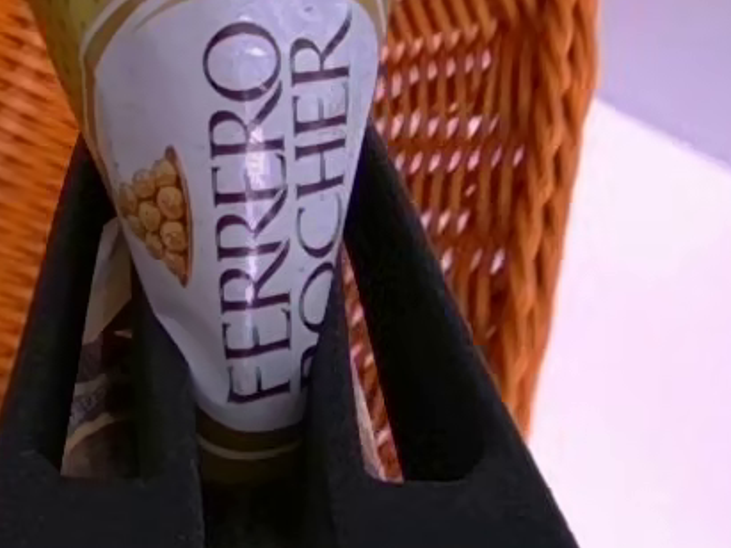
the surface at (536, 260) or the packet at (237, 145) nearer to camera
the packet at (237, 145)

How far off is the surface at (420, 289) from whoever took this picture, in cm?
roughly 8.9 cm

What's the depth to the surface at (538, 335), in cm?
roughly 26.9 cm

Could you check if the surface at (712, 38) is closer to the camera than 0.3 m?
no

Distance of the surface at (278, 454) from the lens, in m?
roughly 0.083 m

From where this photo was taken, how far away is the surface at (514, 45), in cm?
roughly 28.7 cm

